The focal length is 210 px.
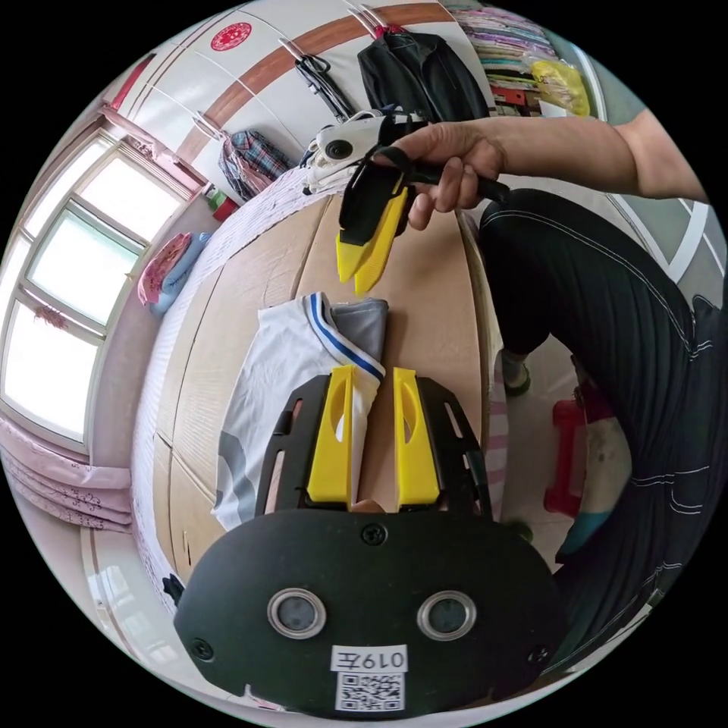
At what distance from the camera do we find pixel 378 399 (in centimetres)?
28.8

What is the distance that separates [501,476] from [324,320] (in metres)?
0.37

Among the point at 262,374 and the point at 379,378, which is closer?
the point at 379,378

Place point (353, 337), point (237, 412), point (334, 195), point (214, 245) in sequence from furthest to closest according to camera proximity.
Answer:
1. point (214, 245)
2. point (334, 195)
3. point (237, 412)
4. point (353, 337)

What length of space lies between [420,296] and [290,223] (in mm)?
628

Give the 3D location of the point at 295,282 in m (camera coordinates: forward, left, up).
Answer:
(0.468, 0.176, 0.212)

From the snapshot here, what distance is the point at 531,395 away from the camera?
96.2cm

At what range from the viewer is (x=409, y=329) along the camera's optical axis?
29.8 cm

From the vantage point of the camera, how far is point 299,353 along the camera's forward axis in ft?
1.10

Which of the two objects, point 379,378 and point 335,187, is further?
point 335,187

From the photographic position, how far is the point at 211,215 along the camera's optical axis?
2328 mm

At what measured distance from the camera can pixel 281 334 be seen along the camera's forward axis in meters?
0.36

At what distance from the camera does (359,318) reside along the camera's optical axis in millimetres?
304

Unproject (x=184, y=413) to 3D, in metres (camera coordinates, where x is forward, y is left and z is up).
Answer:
(0.625, 0.709, -0.165)

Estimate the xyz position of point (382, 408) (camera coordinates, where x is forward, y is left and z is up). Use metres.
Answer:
(0.283, -0.019, -0.050)

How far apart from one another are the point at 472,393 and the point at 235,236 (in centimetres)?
162.1

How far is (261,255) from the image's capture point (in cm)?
64.2

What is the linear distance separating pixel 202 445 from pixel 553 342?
1.70m

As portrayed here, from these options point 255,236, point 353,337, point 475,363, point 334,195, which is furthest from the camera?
point 255,236

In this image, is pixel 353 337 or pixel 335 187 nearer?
pixel 353 337

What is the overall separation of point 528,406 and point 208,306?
1675mm

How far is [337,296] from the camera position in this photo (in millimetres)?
385

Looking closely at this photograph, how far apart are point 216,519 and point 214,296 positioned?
34.20 inches
